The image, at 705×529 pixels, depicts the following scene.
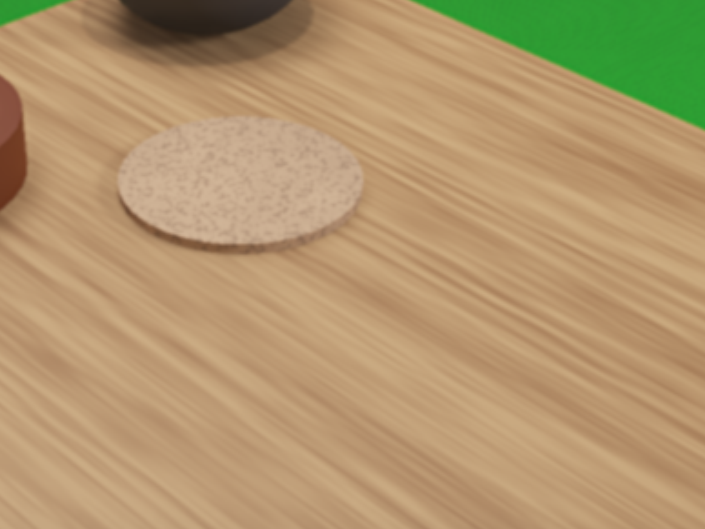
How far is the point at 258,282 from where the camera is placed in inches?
21.79

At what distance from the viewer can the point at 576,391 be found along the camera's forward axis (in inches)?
20.16

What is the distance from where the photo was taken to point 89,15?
0.712m

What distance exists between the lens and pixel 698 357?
0.528m

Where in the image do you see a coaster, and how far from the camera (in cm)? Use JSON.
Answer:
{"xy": [240, 184], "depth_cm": 59.6}

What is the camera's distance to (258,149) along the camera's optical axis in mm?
616

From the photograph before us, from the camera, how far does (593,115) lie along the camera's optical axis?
2.140 feet

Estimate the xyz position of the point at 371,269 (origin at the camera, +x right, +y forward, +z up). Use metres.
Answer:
(0.006, 0.562, -0.002)

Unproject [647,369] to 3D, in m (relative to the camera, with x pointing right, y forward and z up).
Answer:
(0.089, 0.522, -0.032)

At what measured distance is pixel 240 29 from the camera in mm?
693

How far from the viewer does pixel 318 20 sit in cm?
71.3
